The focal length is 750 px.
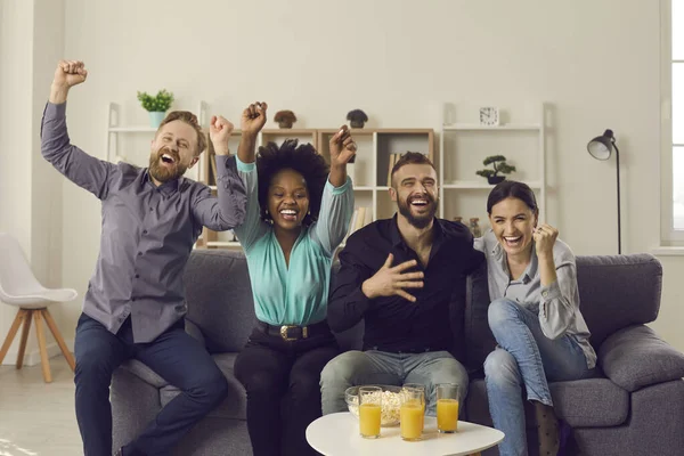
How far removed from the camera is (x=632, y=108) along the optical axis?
480 centimetres

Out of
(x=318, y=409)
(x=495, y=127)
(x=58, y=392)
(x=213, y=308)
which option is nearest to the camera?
(x=318, y=409)

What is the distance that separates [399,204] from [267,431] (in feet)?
2.89

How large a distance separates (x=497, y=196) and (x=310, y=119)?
8.60ft

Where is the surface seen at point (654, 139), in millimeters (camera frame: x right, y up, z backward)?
(2009, 567, -4785)

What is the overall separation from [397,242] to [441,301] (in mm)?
253

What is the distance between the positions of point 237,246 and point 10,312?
1459 mm

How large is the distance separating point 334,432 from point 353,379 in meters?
0.45

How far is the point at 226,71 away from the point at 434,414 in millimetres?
3442

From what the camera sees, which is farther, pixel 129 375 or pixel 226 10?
pixel 226 10

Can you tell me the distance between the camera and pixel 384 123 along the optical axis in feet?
16.3

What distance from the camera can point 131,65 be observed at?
5.14 metres

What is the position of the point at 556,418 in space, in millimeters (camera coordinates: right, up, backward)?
(665, -591, -2307)

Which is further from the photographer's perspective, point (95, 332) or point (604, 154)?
point (604, 154)

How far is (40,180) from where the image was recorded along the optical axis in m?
4.85

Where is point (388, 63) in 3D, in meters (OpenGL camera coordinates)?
(0.31, 1.09, -4.95)

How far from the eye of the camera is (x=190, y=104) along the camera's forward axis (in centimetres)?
509

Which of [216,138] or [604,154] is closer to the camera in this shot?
[216,138]

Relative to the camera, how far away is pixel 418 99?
493cm

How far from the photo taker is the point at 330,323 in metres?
2.46

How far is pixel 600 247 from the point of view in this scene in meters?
4.81

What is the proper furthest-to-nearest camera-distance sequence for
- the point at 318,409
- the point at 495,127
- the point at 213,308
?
the point at 495,127 → the point at 213,308 → the point at 318,409

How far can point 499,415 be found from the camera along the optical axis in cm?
222
